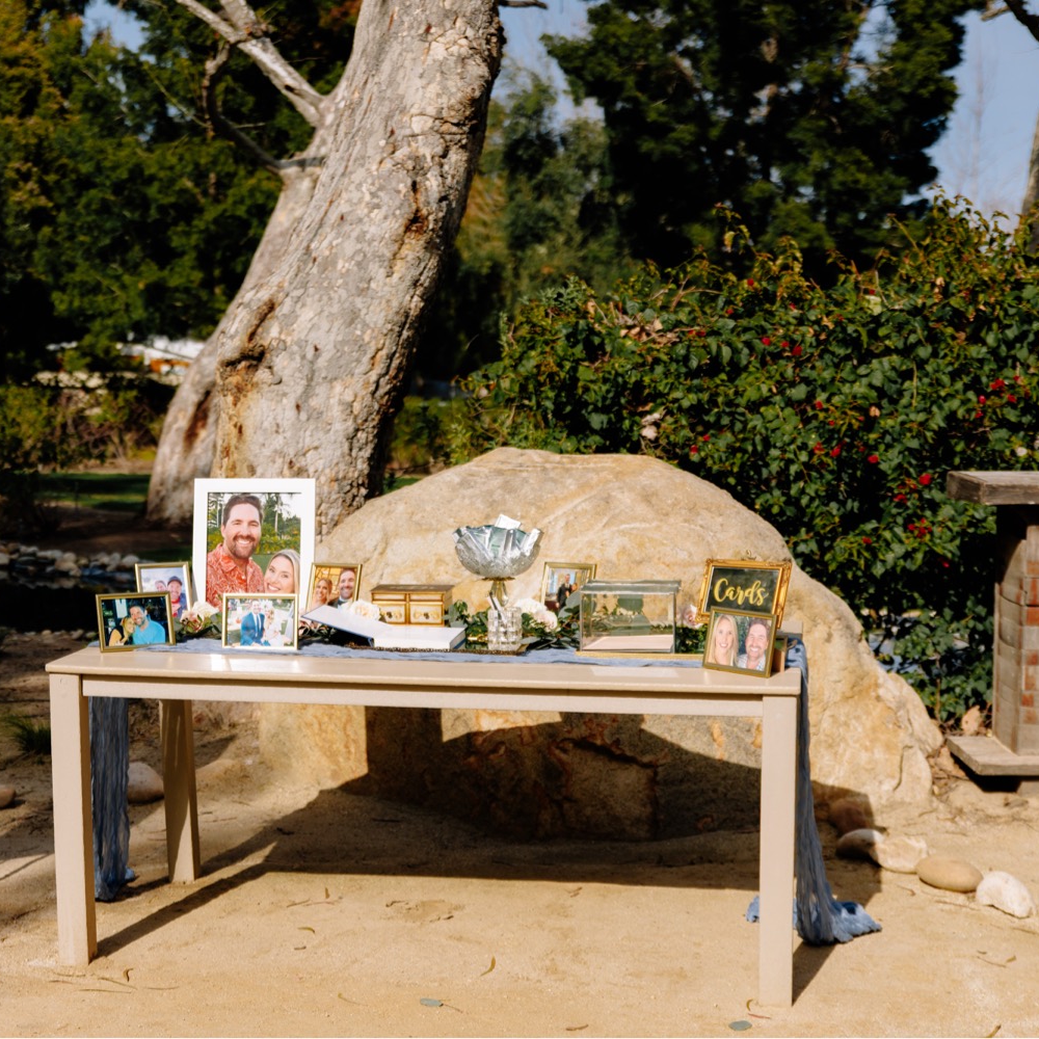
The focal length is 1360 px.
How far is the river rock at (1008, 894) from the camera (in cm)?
452.0
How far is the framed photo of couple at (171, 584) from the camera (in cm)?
464.5
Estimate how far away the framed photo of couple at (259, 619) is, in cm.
428.9
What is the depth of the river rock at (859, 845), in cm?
503.9
